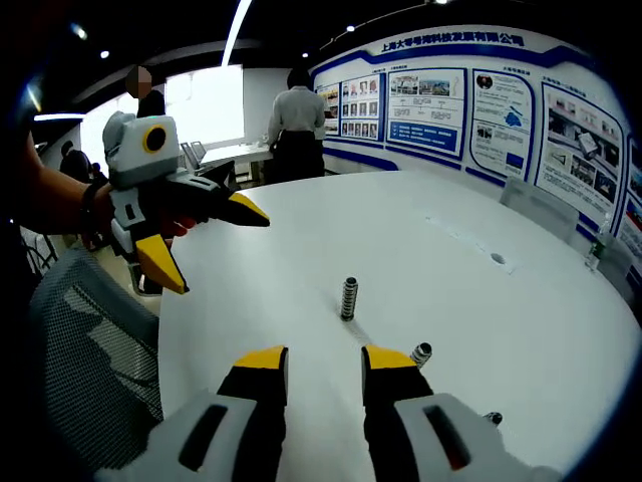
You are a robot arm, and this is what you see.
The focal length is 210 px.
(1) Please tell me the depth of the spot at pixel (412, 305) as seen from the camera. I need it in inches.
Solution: The spot at pixel (412, 305) sits about 10.0 in away.
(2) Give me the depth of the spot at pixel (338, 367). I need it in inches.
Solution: Maybe 7.3 in.
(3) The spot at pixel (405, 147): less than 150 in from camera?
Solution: Yes
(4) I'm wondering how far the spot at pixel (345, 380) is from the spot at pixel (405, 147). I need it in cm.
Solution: They're about 282.5 cm apart.
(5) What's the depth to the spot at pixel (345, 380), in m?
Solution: It's 0.173 m away.
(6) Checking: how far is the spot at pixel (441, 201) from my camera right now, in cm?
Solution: 62.9 cm.
